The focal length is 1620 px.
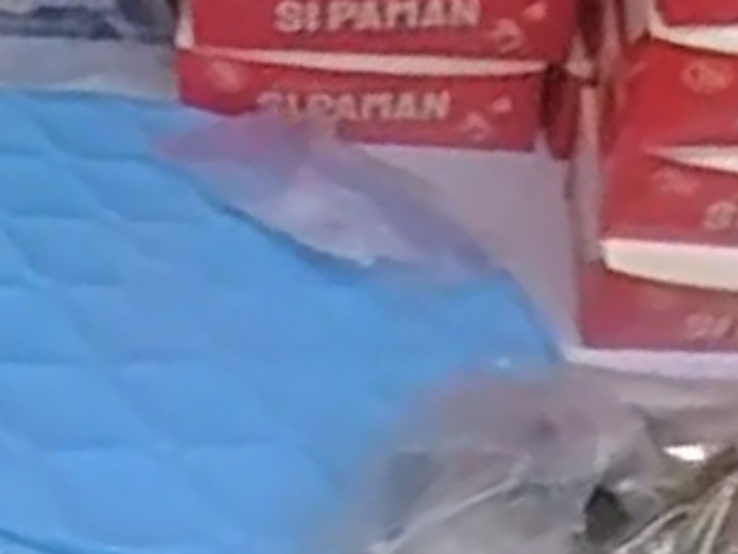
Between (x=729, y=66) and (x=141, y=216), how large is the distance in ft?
0.832

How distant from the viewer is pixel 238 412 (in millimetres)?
585

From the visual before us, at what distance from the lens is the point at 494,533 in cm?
50.1

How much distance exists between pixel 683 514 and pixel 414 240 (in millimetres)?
252

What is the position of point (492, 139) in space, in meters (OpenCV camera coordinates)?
(0.061, -0.069, 0.808)

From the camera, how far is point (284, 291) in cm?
66.8

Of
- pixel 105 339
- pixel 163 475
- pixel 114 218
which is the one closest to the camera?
pixel 163 475

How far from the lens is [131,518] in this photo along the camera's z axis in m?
0.521

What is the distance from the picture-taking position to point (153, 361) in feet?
1.974

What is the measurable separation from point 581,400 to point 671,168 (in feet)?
0.519

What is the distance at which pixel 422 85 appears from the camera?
0.777m

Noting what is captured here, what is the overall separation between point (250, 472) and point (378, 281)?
14.8 cm

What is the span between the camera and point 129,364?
59.9cm

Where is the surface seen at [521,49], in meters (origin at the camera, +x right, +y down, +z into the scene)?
(0.071, -0.107, 0.760)

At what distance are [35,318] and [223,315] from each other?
77mm

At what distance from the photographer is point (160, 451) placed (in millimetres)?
556

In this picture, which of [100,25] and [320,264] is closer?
[320,264]

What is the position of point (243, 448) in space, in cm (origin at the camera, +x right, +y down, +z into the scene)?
(-4.4, 6.0, 56.9)

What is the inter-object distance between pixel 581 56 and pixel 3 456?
364 millimetres

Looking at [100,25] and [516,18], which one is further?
[100,25]

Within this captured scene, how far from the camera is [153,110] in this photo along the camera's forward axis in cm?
77.3

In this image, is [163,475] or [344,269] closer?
[163,475]

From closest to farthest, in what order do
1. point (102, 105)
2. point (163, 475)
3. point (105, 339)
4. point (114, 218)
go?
1. point (163, 475)
2. point (105, 339)
3. point (114, 218)
4. point (102, 105)
